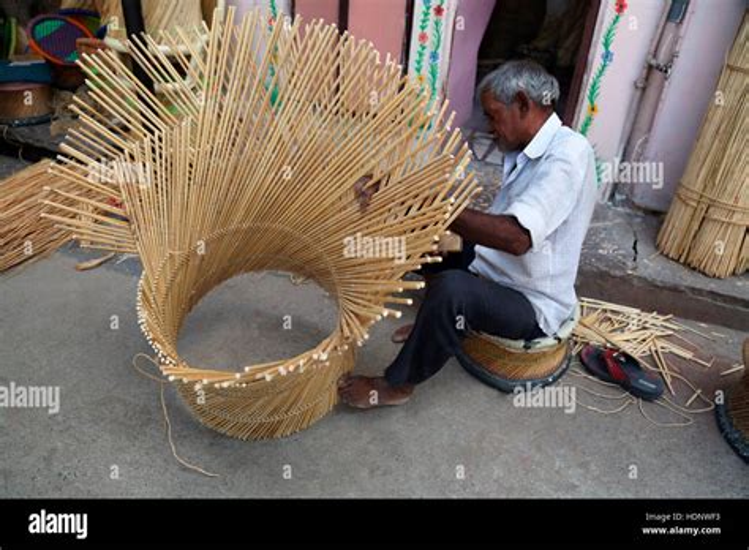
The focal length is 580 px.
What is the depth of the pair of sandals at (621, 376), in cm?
221.3
